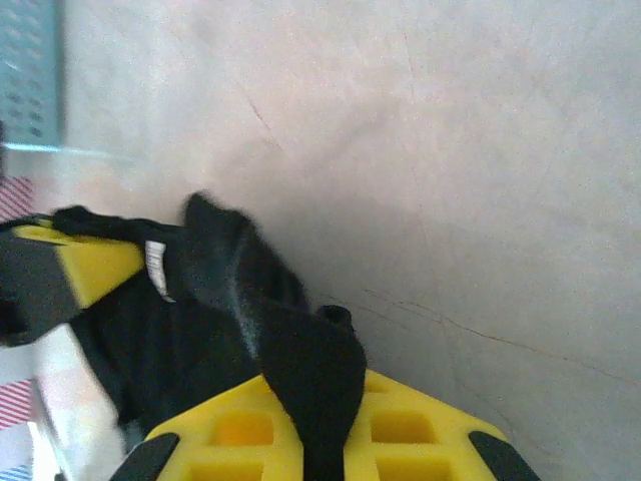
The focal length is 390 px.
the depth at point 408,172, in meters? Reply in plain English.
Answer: Looks like 0.121m.
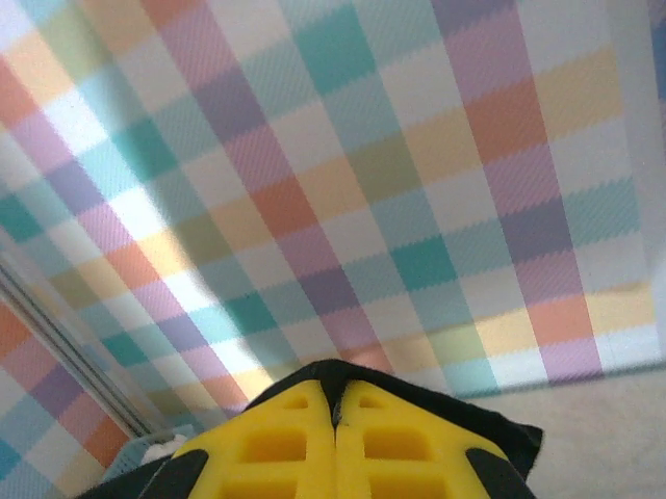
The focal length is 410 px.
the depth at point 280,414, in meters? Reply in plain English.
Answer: Looks like 0.074m.
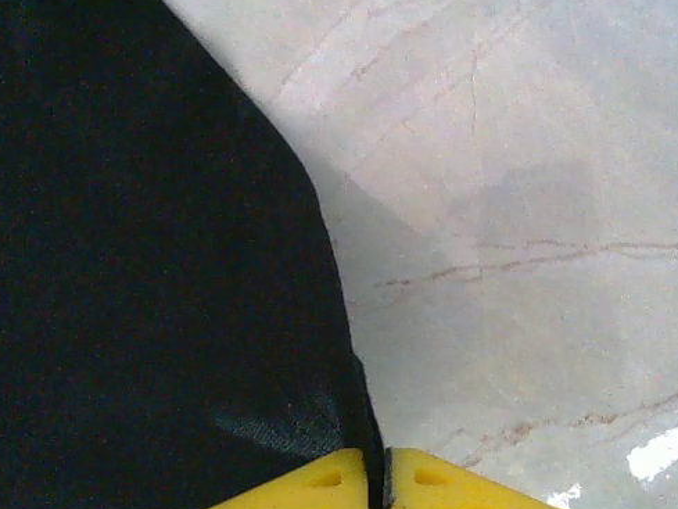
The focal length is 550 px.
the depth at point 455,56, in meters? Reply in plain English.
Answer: Looks like 0.141m.
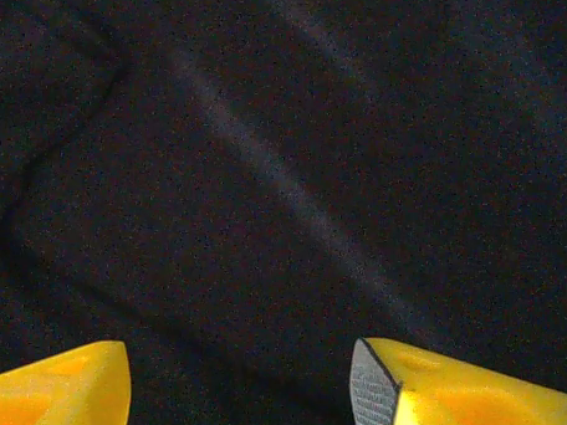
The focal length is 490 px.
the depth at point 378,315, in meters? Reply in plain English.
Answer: Looks like 0.157m.
